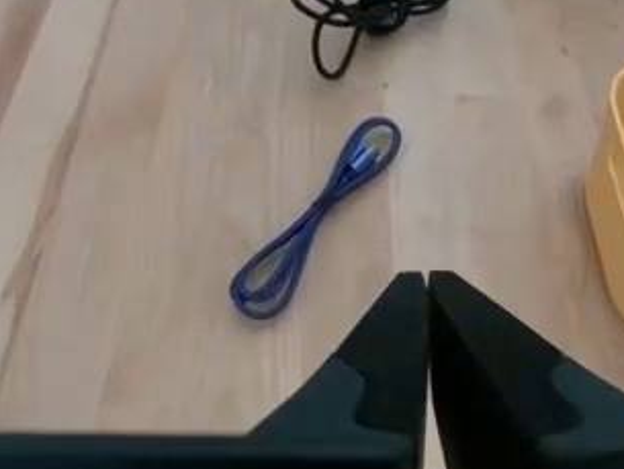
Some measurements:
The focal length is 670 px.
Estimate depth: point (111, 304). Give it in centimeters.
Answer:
About 34.5 centimeters from the camera.
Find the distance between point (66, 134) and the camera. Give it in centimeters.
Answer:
Point (66, 134) sits about 40.4 centimeters away.
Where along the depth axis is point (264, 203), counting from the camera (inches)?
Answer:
Roughly 14.9 inches from the viewpoint.
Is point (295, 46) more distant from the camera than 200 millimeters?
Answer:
Yes.
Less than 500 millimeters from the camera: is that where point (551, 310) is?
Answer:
Yes.
